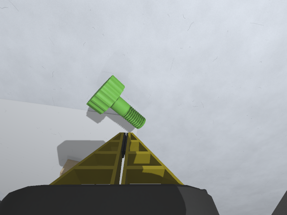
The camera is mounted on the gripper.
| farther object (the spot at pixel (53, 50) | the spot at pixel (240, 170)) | the spot at pixel (240, 170) |
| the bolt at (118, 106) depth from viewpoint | 15.1 cm |
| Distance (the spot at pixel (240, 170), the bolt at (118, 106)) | 32.7 cm |
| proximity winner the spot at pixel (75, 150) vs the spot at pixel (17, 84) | the spot at pixel (17, 84) |
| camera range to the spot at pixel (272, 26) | 13.6 cm |
